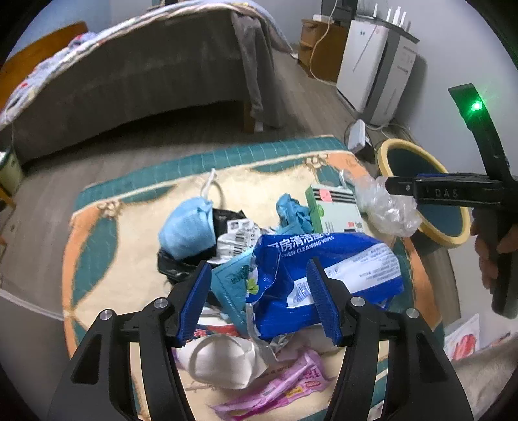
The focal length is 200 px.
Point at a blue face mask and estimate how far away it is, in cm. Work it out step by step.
Pixel: (186, 234)
Edges: (178, 205), (198, 253)
Span in pixels = √((198 - 178)² + (253 - 205)²) = 52 px
True span ≈ 4.9 cm
Distance from the camera = focal length · true span / span in pixels = 200 · 4.9 / 52 = 18.8 cm
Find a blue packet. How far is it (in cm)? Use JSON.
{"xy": [356, 259], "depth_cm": 14.7}
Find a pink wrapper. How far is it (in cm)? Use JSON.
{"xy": [304, 377], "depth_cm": 13.6}
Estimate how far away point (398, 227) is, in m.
0.205
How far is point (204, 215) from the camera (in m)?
0.179
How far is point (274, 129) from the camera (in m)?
0.755
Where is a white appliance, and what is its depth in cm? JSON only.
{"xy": [371, 81], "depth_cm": 68.7}
